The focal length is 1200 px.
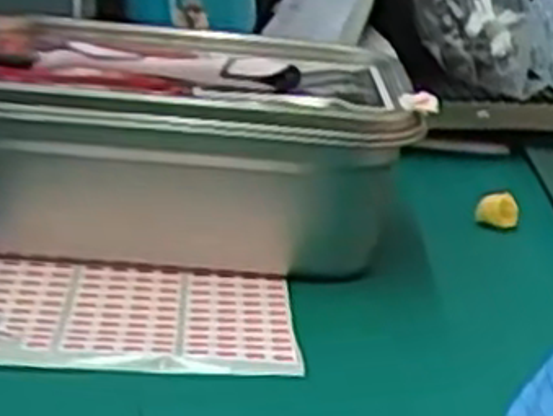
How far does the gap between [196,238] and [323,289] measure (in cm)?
6.7

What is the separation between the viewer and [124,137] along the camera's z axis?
1.792 ft

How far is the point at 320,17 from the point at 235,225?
398mm

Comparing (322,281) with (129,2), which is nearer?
(322,281)

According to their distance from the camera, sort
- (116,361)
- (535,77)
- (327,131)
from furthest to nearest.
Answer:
1. (535,77)
2. (327,131)
3. (116,361)

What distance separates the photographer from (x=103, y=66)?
1.897 feet

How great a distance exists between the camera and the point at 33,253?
587 mm

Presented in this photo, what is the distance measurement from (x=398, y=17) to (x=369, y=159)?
321mm

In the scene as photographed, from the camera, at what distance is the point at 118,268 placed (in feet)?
1.924

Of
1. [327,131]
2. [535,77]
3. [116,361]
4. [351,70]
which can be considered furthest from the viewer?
[535,77]

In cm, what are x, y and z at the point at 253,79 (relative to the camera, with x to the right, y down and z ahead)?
(-1.1, -6.2, 58.2)

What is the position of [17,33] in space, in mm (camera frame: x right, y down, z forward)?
(-136, -92, 653)

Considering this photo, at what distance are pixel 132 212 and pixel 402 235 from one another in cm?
14.5

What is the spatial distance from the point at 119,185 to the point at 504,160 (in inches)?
13.89

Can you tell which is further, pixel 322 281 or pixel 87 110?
pixel 322 281

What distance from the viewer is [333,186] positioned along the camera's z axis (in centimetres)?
57.8

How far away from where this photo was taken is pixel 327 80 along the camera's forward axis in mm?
626

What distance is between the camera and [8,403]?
0.483 meters

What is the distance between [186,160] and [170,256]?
57 millimetres

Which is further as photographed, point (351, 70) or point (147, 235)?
point (351, 70)

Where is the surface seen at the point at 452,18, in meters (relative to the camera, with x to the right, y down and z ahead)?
(0.128, -0.138, 0.869)

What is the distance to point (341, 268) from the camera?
0.599 meters

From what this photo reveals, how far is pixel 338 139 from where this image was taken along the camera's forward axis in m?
0.555
